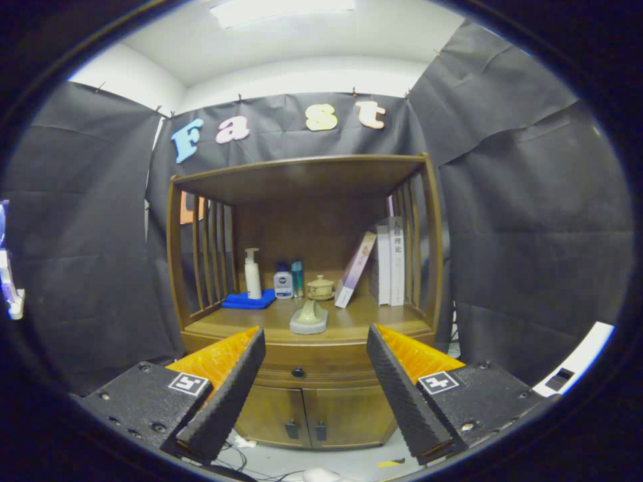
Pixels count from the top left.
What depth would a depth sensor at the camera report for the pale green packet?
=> I can't see the pale green packet here.
From this vantage point, how far off is the spot at (166, 164)?
=> 113.0 centimetres
how much further back is the spot at (233, 227) compared to the spot at (401, 296)
=> 18.6 centimetres
countertop visible? Reply YES or NO.
=> YES
Estimate depth: the small beige lidded ceramic pot.
=> 64.9 centimetres
